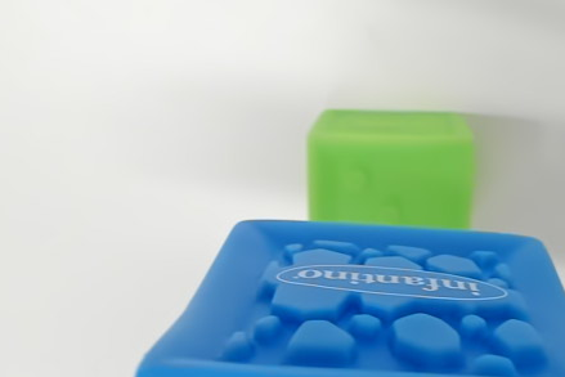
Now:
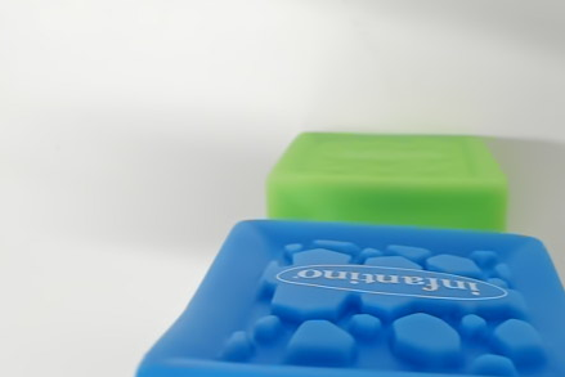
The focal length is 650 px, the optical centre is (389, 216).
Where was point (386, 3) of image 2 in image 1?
[390, 13]
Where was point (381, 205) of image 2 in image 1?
[386, 155]
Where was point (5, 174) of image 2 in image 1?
[101, 141]
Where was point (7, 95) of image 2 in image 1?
[104, 81]
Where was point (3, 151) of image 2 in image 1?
[100, 123]
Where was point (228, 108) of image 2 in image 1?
[270, 91]
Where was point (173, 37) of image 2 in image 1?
[230, 38]
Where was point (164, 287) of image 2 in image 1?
[219, 229]
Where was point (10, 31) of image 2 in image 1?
[109, 33]
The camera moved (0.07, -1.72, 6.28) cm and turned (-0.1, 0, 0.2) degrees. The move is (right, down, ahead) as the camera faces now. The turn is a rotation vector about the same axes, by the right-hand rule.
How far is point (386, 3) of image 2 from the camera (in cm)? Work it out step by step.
Same point in image 1: (390, 13)
Lens distortion: small
Corrected for the turn = (390, 13) rotated by (0.1, 0, -0.2) degrees = (389, 12)
Parallax in y = 12 − 3 = 9 px, too small to triangulate
Estimated depth ≈ 18.2 cm
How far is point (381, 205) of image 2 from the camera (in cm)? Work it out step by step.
Same point in image 1: (386, 155)
Lens distortion: small
Corrected for the turn = (386, 155) rotated by (0.1, 0, -0.2) degrees = (386, 154)
Parallax in y = 154 − 205 = -51 px
Pixels from centre = 154 − 216 = -62 px
Depth = (focal length × move down − pixels from centre × move ahead) ÷ parallax = (650 × (-1.72) − (-62) × 6.28) ÷ (-51) = (-1118 − (-389.36)) ÷ (-51) = -728.64 ÷ (-51) = 14.3 cm
